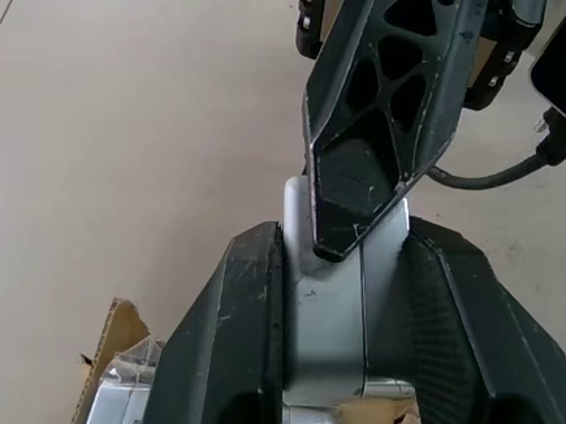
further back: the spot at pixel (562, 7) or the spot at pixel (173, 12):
The spot at pixel (173, 12)
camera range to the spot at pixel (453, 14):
9 cm
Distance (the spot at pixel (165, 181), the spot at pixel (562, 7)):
19 cm
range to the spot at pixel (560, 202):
26 cm
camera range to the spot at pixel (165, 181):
26 cm
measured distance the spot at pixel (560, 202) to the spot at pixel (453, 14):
21 cm
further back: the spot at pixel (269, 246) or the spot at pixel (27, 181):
The spot at pixel (27, 181)
